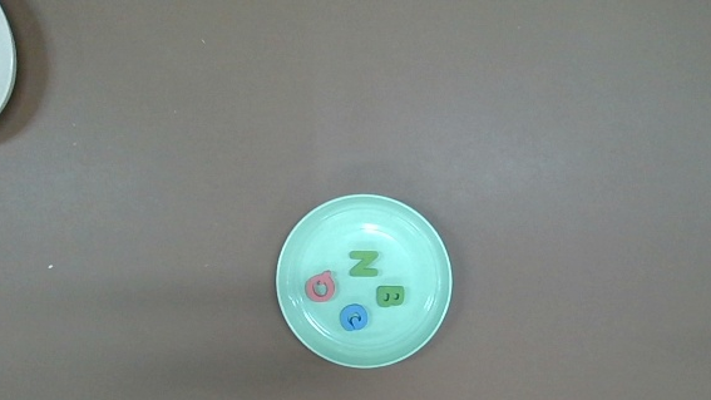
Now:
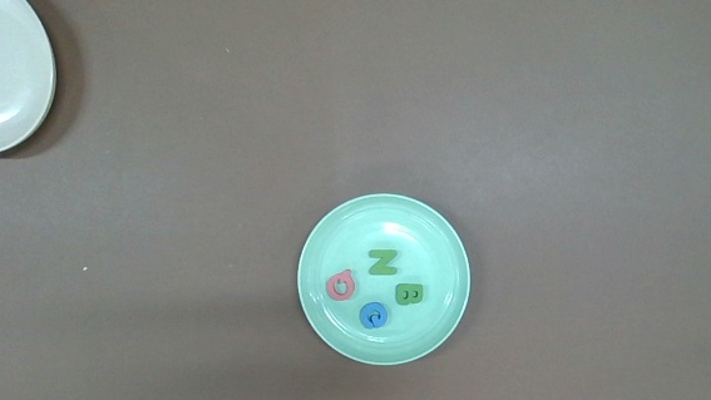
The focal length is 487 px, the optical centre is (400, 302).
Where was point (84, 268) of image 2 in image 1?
[50, 266]
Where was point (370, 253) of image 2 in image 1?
[350, 254]
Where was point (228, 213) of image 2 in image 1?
[204, 211]
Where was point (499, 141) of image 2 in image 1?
[483, 142]
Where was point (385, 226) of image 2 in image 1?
[366, 227]
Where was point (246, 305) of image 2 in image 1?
[222, 306]
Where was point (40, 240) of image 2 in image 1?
[1, 235]
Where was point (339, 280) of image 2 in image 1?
[318, 281]
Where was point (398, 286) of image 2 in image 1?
[378, 288]
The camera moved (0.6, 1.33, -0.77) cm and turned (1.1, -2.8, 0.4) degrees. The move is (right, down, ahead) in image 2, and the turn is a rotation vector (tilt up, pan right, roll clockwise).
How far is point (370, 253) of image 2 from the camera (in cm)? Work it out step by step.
In image 1: (350, 254)
Lens distortion: small
Without the rotation = (350, 254) rotated by (-1.1, 2.8, -0.4) degrees = (374, 264)
Parallax in y = 264 - 253 = 11 px
Pixels from centre = 264 - 302 = -38 px
Depth = (focal length * move down - pixels from centre * move ahead) / parallax = (487 * 1.33 - (-38) * (-0.77)) / 11 = (647.71 - 29.26) / 11 = 618.45 / 11 = 56.2 cm
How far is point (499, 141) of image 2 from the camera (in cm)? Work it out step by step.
In image 1: (483, 142)
Lens distortion: small
Without the rotation = (483, 142) rotated by (-1.1, 2.8, -0.4) degrees = (506, 150)
Parallax in y = 150 - 141 = 9 px, too small to triangulate
Estimated depth: about 55.5 cm
